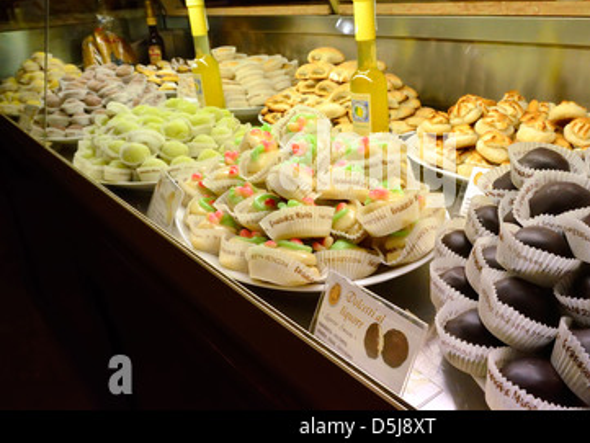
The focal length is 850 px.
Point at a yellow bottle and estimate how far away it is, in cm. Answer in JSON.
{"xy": [368, 67], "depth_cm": 131.5}
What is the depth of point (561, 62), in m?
1.36
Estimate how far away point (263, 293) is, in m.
1.02
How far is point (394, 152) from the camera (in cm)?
112.5
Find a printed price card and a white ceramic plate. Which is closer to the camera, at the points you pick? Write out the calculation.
Printed price card: at (368, 331), depth ~ 85.8 cm
White ceramic plate: at (247, 280), depth ~ 101.6 cm
Compare the depths: 85.8 < 101.6
Closer to the camera: printed price card
